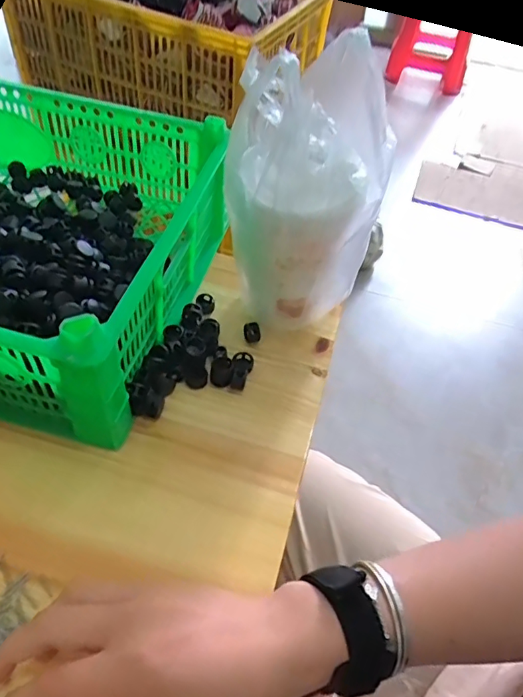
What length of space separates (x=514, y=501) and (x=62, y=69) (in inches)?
75.84

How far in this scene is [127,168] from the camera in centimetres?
55.7

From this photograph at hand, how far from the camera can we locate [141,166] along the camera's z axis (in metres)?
0.551

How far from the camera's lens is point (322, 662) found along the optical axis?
252mm

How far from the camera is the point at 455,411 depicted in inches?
86.41

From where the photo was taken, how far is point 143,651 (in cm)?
23.3

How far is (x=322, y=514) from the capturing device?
1.893 feet

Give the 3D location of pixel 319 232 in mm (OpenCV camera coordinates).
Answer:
(40, -81, 355)

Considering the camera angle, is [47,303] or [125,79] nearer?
[47,303]

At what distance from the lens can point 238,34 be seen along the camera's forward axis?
4.242ft

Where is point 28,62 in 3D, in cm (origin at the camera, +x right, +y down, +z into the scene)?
(-72.9, -89.5, 160.1)

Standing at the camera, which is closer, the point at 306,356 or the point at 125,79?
the point at 306,356

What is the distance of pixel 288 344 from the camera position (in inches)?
17.63

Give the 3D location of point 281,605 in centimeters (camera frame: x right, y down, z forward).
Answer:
(1.0, 13.5, 26.9)

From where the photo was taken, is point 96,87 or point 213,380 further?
point 96,87

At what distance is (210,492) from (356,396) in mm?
1358

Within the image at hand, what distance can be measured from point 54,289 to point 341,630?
298 mm

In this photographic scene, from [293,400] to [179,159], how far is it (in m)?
0.294

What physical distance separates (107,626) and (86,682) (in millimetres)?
23

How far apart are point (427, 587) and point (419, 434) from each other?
1.407m

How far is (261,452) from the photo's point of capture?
0.374 metres

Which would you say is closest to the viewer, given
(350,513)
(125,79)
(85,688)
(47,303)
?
(85,688)

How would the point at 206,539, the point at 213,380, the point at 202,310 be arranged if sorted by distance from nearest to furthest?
the point at 206,539
the point at 213,380
the point at 202,310
